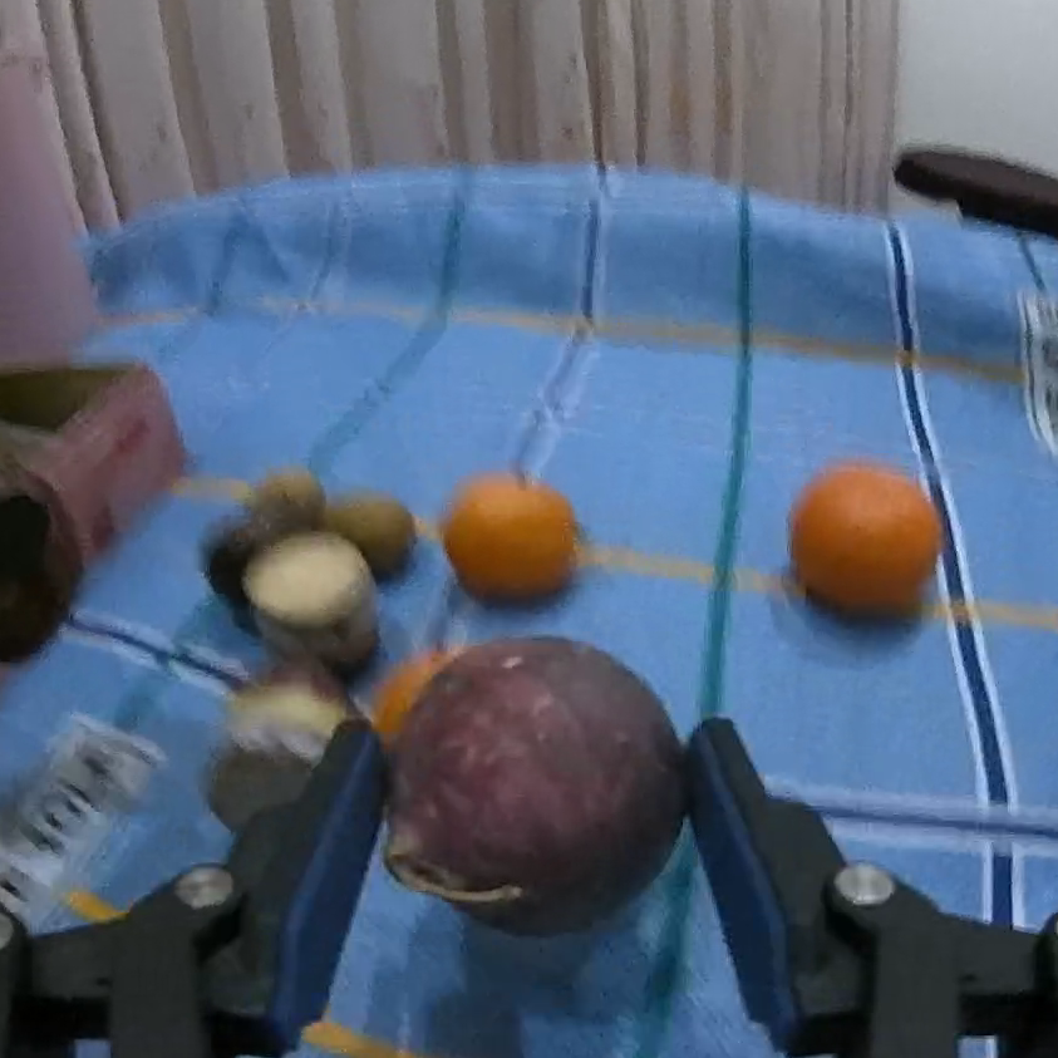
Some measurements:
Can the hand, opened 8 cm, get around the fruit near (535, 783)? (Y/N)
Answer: Y
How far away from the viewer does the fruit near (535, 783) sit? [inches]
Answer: roughly 3.9 in
